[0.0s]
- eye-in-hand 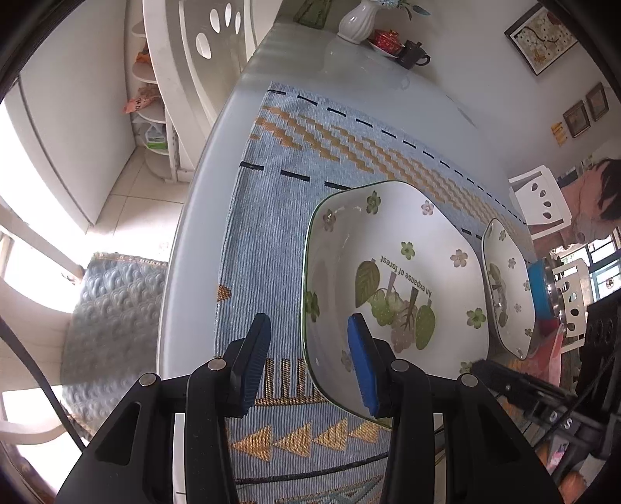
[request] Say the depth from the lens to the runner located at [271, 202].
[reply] 17.4 centimeters, roughly.
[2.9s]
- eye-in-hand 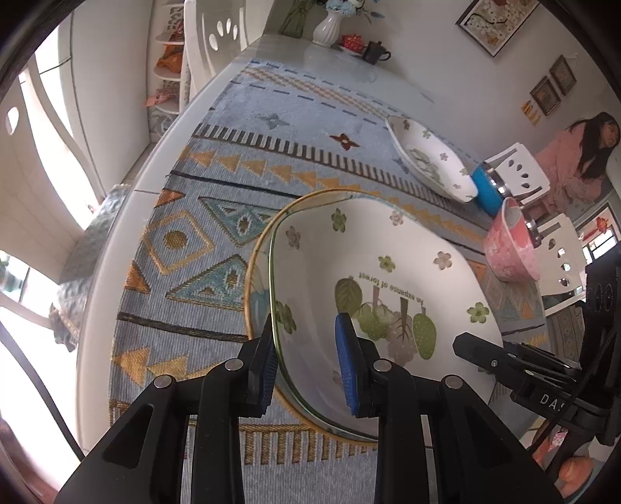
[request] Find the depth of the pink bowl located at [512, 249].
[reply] Around 24.1 centimeters.
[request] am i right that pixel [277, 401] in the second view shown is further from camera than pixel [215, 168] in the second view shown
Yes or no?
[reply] No.
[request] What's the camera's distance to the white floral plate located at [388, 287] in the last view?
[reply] That's 18.3 centimeters.
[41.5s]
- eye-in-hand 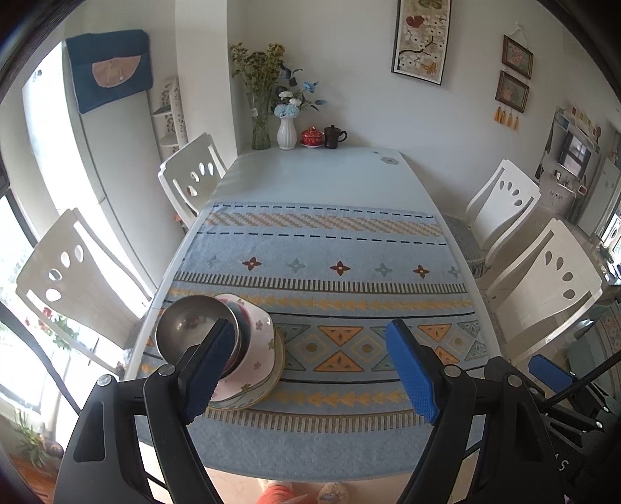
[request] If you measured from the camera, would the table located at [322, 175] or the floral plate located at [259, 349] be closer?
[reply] Looks like the floral plate.
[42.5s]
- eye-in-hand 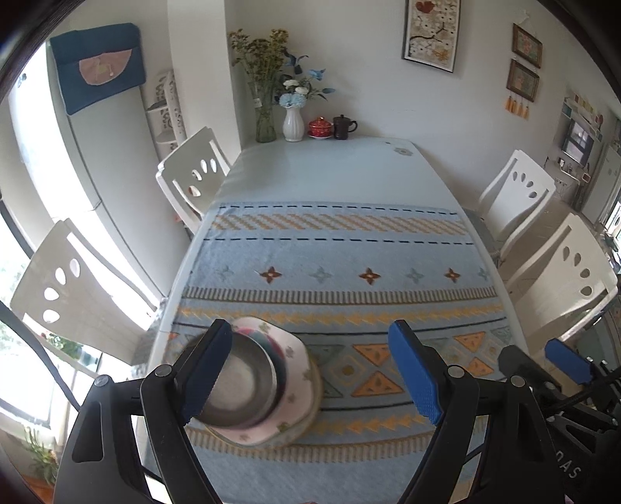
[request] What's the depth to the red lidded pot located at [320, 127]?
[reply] Roughly 92.1 centimeters.
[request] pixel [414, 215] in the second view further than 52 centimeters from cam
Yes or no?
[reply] No.
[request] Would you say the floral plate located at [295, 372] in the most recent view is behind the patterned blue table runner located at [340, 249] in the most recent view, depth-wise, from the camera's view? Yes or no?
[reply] No.
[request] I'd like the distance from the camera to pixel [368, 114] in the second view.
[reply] 37.6 centimeters from the camera.
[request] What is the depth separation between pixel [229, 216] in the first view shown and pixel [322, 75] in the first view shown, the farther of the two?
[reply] Close to 13.6 centimeters.
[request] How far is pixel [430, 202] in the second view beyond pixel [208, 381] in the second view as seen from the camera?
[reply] Pixel [430, 202] in the second view is farther by 23.8 centimeters.
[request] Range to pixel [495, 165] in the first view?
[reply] Roughly 51.0 centimeters from the viewpoint.
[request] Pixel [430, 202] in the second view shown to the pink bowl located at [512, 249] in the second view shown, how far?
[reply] About 14.3 centimeters, straight-line.
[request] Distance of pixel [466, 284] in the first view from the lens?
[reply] The camera is 19.3 centimeters from pixel [466, 284] in the first view.
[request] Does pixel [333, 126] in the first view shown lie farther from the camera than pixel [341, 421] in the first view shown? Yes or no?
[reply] Yes.
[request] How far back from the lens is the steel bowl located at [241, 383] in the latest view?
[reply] Depth: 25.0 centimeters.
